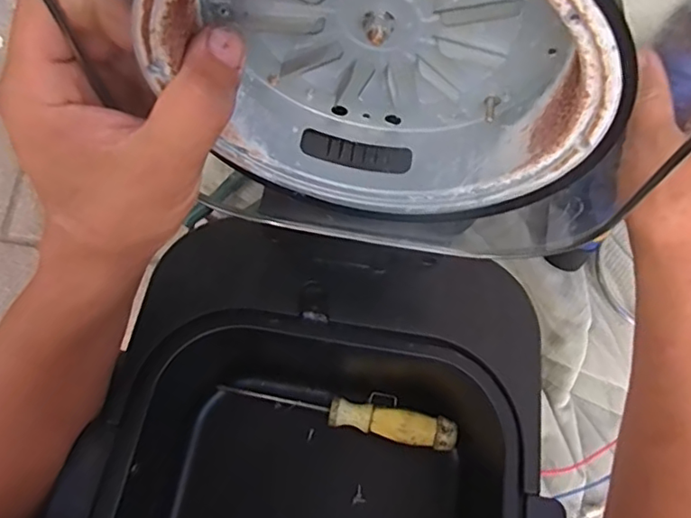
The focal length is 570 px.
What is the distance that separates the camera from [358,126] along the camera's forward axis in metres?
0.319

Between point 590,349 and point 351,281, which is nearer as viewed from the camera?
point 351,281

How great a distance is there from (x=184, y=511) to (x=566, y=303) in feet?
1.202

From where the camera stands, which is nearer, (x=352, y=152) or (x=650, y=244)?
(x=352, y=152)

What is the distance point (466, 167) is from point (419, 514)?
0.292 meters

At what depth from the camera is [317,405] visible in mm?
482

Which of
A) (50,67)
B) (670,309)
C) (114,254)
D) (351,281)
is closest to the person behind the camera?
(50,67)

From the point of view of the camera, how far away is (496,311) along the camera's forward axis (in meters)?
0.411

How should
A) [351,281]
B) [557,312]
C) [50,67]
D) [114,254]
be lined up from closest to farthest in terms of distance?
[50,67]
[114,254]
[351,281]
[557,312]

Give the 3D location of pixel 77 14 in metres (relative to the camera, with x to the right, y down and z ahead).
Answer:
(-0.109, -0.099, 0.233)

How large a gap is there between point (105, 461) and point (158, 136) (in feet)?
0.721

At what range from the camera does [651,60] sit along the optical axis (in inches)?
14.84

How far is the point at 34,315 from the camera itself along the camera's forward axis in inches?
11.45

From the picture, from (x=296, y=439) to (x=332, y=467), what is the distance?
0.038 meters

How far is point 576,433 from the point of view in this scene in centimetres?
51.0

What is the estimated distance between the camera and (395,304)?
0.408 m

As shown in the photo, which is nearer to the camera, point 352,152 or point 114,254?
point 114,254

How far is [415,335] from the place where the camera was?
0.400 meters

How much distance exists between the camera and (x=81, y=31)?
24.0 cm

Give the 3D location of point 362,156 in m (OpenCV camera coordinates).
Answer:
(0.009, -0.056, 0.313)

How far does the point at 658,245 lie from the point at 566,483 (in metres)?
0.251

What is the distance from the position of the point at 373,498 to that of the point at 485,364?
0.154m

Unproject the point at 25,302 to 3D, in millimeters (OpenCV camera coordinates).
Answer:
(-163, 22, 293)
